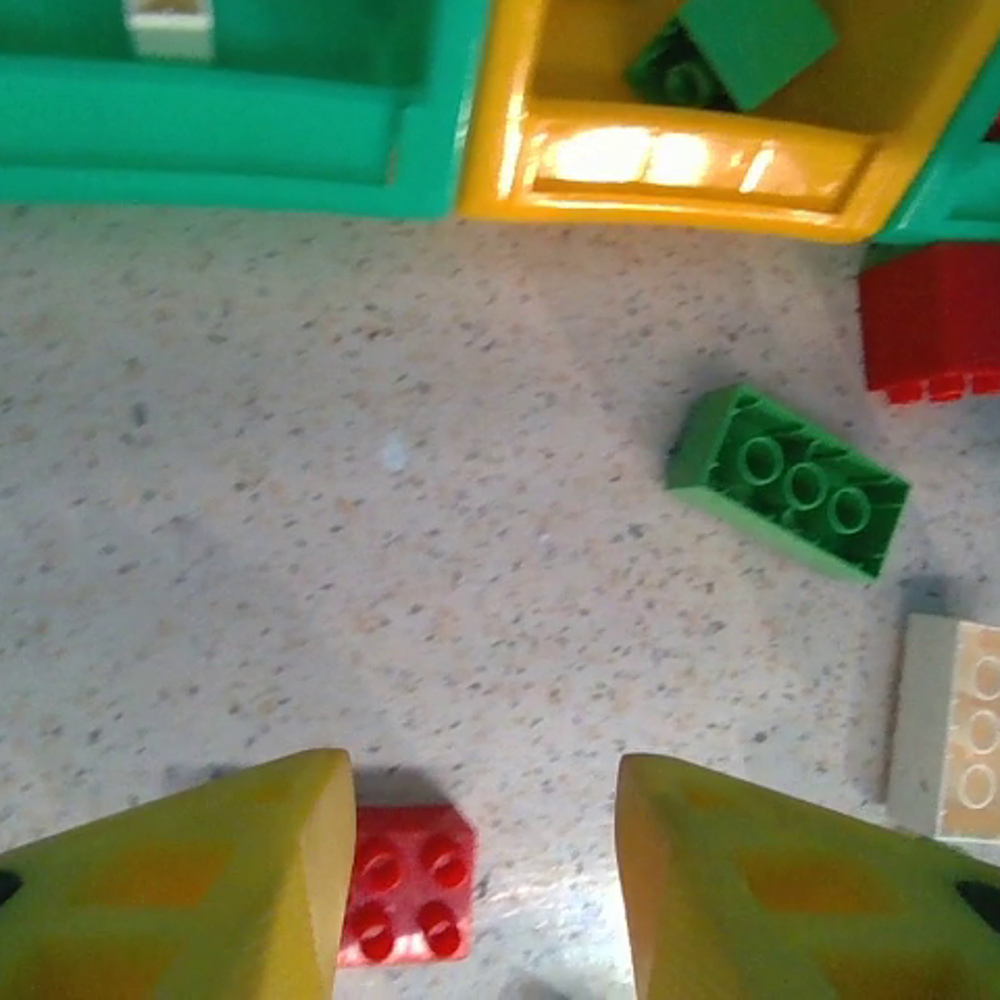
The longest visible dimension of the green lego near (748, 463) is 0.068 m.
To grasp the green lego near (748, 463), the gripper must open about 0.035 m.
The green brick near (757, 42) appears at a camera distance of 0.209 m.
